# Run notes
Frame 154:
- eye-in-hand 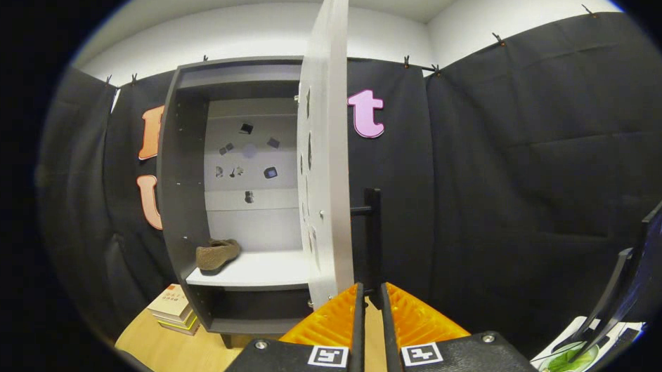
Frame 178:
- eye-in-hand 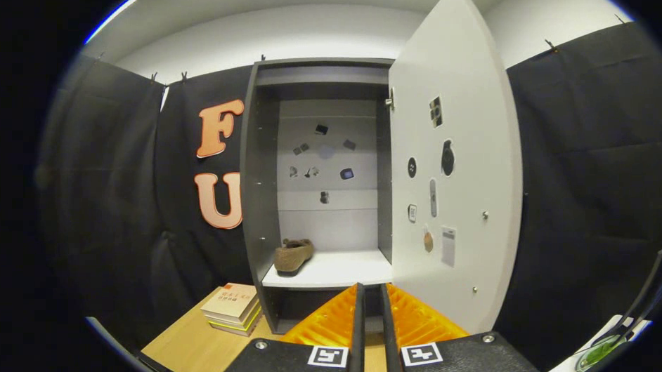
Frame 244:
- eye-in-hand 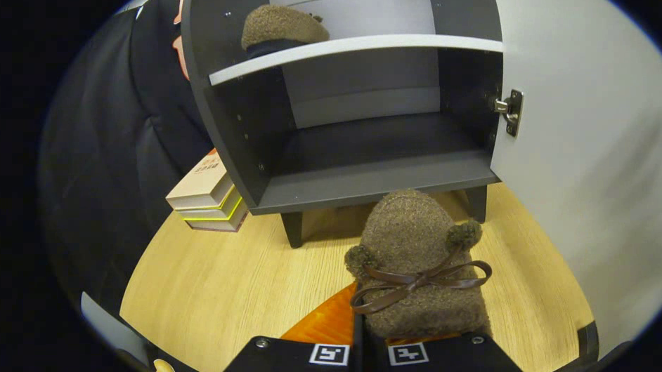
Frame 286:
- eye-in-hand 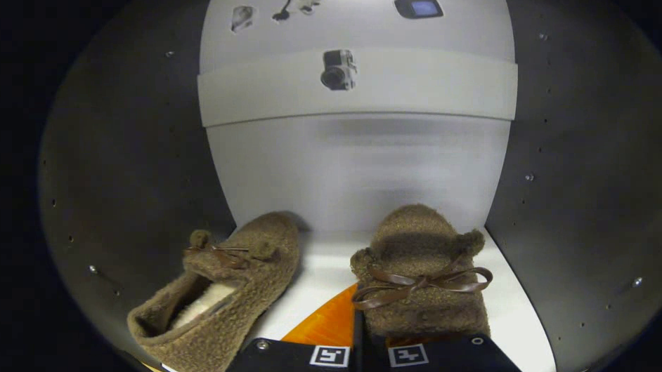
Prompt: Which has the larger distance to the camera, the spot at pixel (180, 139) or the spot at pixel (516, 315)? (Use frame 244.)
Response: That would be the spot at pixel (180, 139).

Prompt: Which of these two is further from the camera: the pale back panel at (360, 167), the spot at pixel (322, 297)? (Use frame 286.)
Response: The pale back panel at (360, 167) is farther.

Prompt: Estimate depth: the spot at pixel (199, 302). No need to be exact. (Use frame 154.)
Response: It's about 474 mm away.

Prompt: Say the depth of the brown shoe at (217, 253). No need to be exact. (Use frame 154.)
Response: Roughly 520 mm from the viewpoint.

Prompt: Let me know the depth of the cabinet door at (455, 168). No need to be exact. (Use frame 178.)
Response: 231 mm.

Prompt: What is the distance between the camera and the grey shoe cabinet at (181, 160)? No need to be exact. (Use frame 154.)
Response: The camera is 510 mm from the grey shoe cabinet at (181, 160).

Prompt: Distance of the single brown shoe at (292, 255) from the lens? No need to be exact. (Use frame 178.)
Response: Looks like 541 mm.

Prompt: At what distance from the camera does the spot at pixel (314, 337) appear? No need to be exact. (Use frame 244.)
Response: I'd say 78 mm.

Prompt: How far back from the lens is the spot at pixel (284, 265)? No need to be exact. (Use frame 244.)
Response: About 286 mm from the camera.

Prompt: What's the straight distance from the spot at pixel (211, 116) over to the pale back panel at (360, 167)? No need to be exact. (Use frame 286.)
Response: Looks like 182 mm.

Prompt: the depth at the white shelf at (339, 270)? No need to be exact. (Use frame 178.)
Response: Maybe 567 mm.

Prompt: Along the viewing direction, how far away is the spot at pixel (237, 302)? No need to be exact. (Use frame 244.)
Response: About 249 mm.

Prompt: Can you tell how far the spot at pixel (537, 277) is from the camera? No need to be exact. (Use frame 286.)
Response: I'd say 124 mm.

